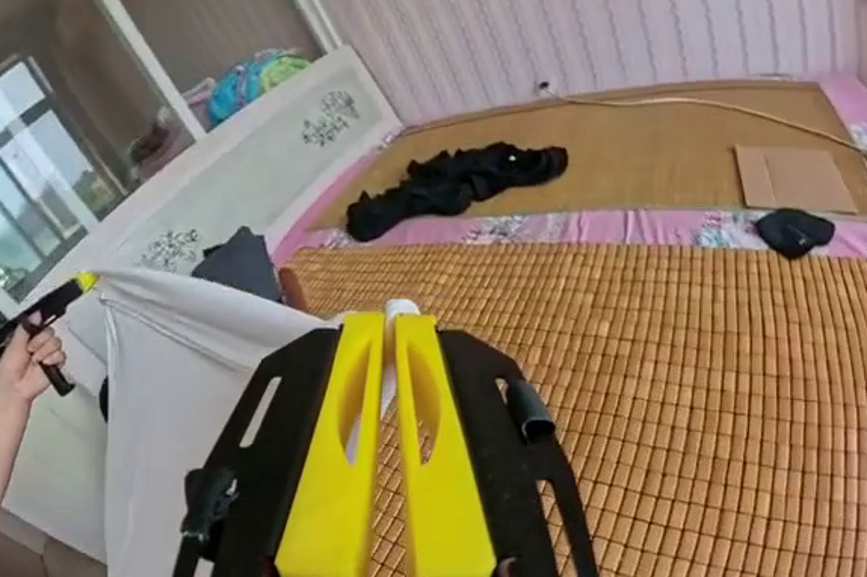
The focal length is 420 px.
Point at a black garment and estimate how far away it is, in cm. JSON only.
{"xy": [444, 186], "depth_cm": 121.4}
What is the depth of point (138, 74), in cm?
119.4
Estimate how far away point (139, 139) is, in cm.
125.0
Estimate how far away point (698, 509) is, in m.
0.403
